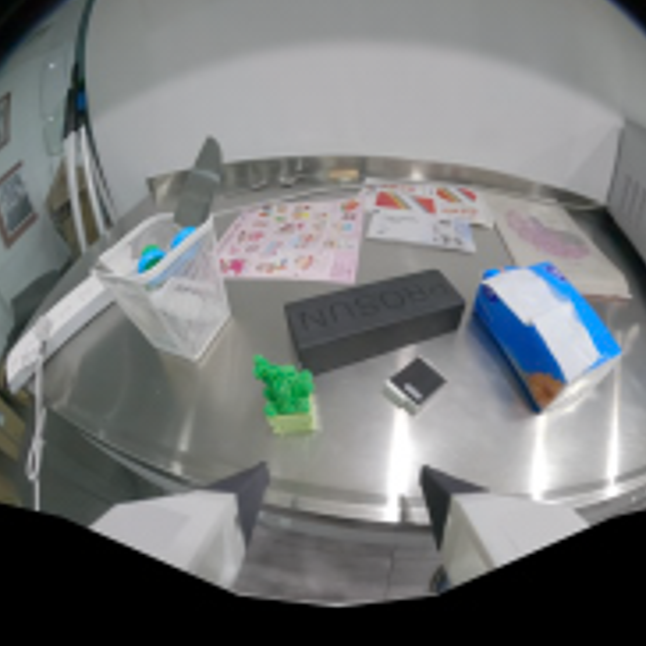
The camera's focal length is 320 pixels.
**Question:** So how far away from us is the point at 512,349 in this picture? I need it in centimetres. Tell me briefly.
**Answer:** The depth of the point at 512,349 is 23.9 centimetres.

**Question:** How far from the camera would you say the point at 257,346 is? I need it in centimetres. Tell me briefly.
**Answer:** The point at 257,346 appears at a camera distance of 29.1 centimetres.

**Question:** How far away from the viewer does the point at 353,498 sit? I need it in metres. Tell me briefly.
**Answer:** From where the picture was taken, the point at 353,498 is about 0.187 metres away.

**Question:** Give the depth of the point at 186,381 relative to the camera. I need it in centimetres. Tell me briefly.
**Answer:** The point at 186,381 sits 26.6 centimetres from the camera.

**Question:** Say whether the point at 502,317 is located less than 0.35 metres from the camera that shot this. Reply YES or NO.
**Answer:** YES

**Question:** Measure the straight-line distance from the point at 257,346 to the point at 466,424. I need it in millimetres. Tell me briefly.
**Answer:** Measured in 3D, the distance from the point at 257,346 to the point at 466,424 is 199 millimetres.

